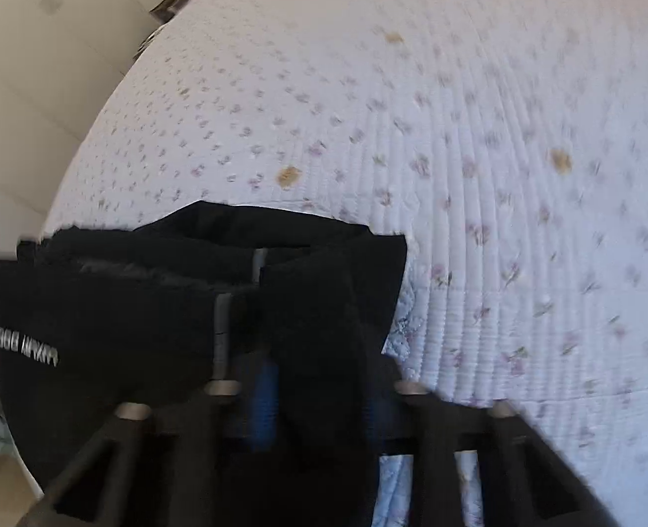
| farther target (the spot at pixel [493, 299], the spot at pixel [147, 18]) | The spot at pixel [147, 18]. |
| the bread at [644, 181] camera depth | Can't see any bread. |
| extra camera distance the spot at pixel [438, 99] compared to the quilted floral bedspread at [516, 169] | 47 mm. |
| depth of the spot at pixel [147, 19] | 1386 mm. |
